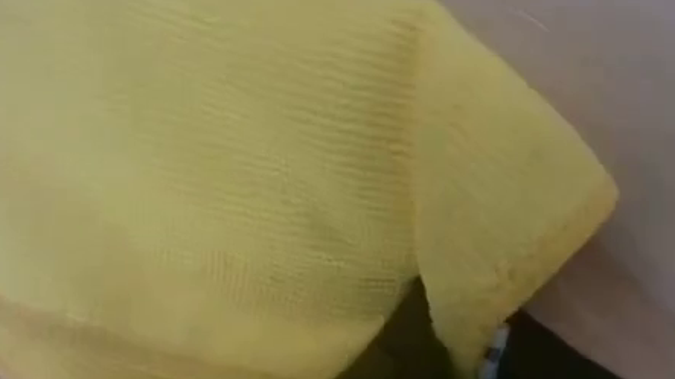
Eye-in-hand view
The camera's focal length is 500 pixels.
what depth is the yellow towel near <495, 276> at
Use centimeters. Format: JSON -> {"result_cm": 8.5}
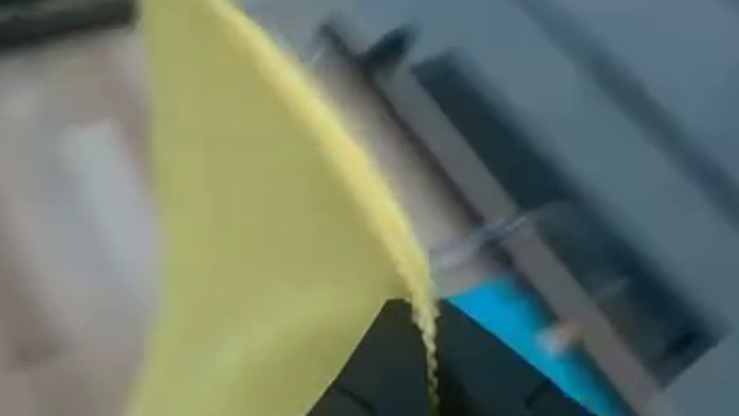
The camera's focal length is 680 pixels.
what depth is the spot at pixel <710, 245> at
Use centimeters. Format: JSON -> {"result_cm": 191.6}
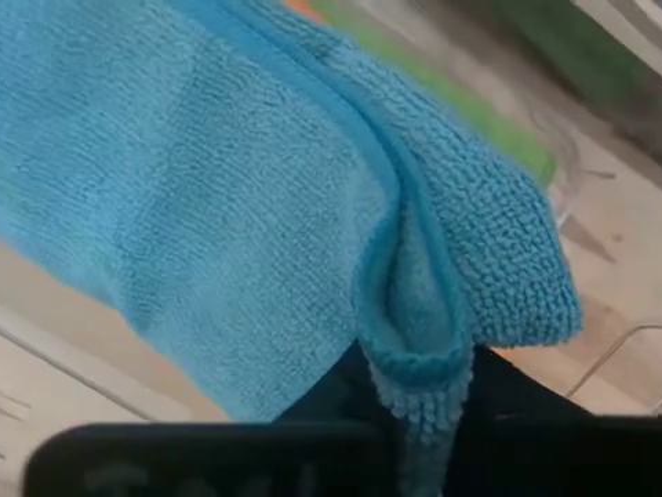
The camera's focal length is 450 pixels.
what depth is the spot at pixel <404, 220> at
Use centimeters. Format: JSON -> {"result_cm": 9.4}
